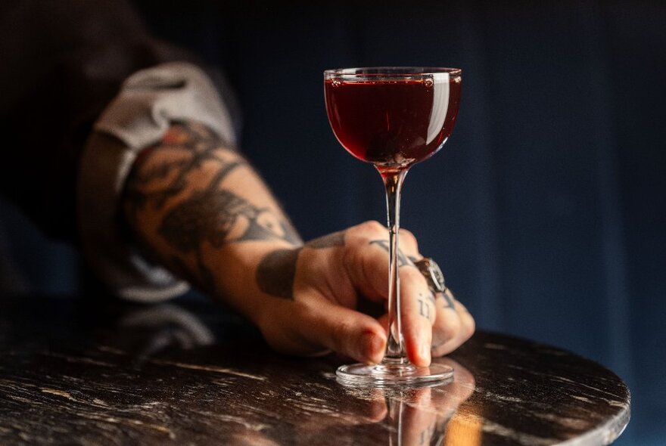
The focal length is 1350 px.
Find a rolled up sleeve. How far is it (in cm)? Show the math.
Location: (116, 164)
Edge pixels: (107, 286), (172, 62)
Span in pixels = √((172 - 107)² + (286 - 62)²) = 233 px
True span ≈ 16.2 cm
Depth = focal length · true span / span in pixels = 1350 · 16.2 / 233 = 93.9 cm
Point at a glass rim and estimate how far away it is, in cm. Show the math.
Location: (390, 72)
Edge pixels: (324, 72), (462, 71)
Span in pixels = √((462 - 324)² + (72 - 71)²) = 138 px
True span ≈ 7.0 cm
Depth = focal length · true span / span in pixels = 1350 · 7.0 / 138 = 68.5 cm
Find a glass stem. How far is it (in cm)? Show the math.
Location: (393, 269)
Edge pixels: (393, 171), (394, 364)
Span in pixels = √((394 - 393)² + (364 - 171)²) = 193 px
True span ≈ 10.0 cm
Depth = focal length · true span / span in pixels = 1350 · 10.0 / 193 = 69.9 cm
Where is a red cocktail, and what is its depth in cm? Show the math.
Location: (392, 147)
Edge pixels: (392, 67), (394, 382)
Span in pixels = √((394 - 392)² + (382 - 67)²) = 315 px
True span ≈ 16.0 cm
Depth = focal length · true span / span in pixels = 1350 · 16.0 / 315 = 68.6 cm
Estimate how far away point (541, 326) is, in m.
1.14
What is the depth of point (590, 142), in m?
1.13
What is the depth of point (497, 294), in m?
1.16
